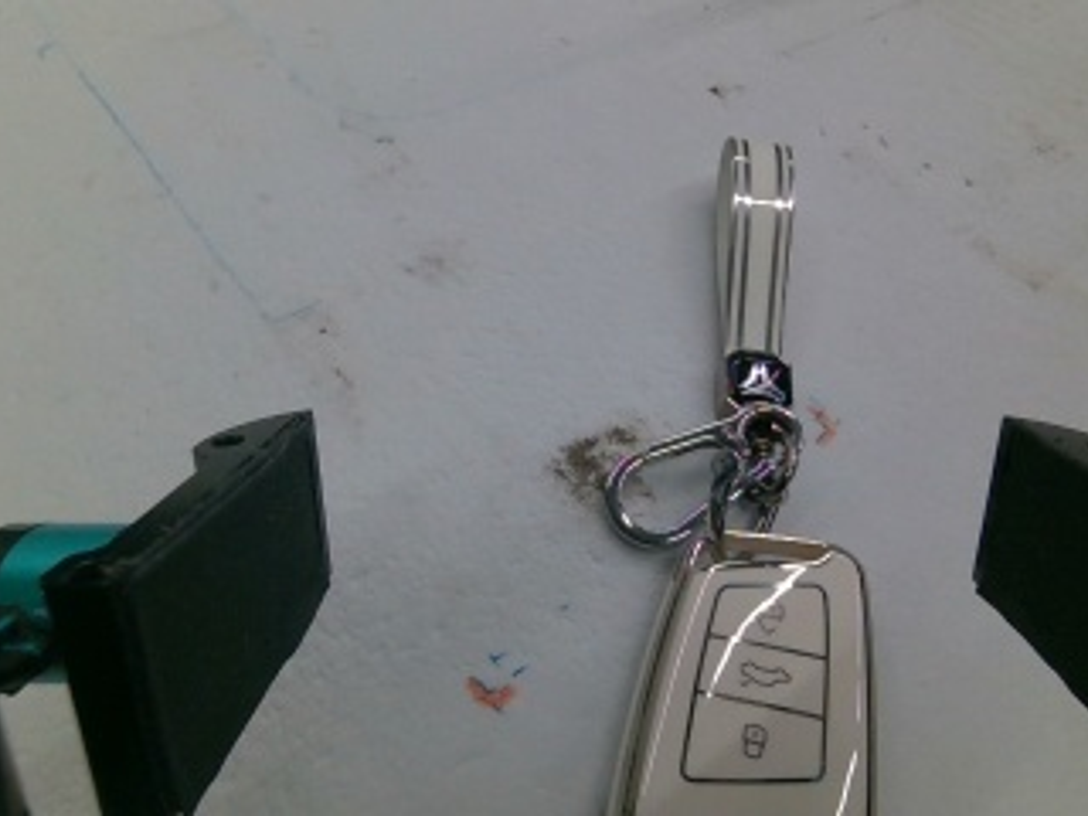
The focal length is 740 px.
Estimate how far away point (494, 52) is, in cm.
26.2
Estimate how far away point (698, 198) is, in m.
0.23
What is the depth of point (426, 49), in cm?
26.0
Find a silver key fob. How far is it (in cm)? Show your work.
Position in the image: (749, 729)
Edge pixels: (644, 673), (868, 673)
Span in the image = 868 - 644 = 224 px
True span ~ 4.3 cm
Distance from the camera = focal length * true span / span in the image = 740 * 4.3 / 224 = 14.2 cm
